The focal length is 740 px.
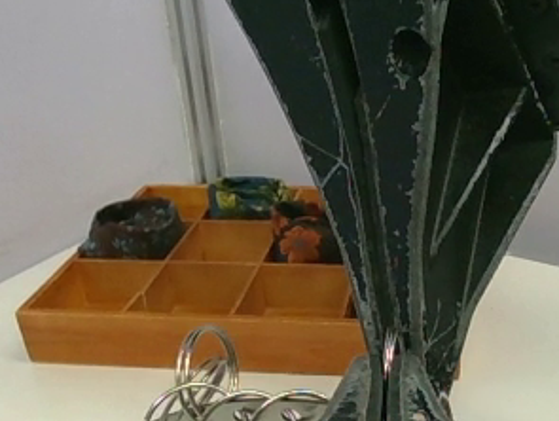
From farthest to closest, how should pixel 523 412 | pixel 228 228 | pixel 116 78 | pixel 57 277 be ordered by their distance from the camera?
1. pixel 116 78
2. pixel 228 228
3. pixel 57 277
4. pixel 523 412

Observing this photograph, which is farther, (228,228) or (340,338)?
(228,228)

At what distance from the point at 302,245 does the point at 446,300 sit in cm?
46.8

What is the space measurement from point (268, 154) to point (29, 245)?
300mm

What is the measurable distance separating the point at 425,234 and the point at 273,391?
1.365 feet

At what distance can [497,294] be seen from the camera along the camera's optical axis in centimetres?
65.0

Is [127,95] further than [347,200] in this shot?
Yes

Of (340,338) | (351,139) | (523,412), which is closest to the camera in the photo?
(351,139)

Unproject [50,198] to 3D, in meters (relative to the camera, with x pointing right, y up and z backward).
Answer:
(-0.237, 0.011, -0.826)

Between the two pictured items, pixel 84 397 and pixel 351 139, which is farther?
pixel 84 397

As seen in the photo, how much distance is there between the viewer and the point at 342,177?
0.515 feet

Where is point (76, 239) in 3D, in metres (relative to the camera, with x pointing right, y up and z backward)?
(-0.221, -0.034, -0.862)

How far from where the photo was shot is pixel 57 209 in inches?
32.86

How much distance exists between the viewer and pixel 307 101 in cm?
15.6

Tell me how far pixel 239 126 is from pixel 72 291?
36.6cm

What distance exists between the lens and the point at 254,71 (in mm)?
917

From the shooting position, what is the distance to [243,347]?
0.573 meters

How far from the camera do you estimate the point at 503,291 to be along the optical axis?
656 mm

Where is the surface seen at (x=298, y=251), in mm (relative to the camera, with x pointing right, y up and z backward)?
(17, -35, -638)

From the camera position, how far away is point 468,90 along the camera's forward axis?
6.84 inches

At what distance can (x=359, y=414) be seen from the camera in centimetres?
10.7

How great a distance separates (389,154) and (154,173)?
2.666 ft

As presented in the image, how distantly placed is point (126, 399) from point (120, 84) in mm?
421
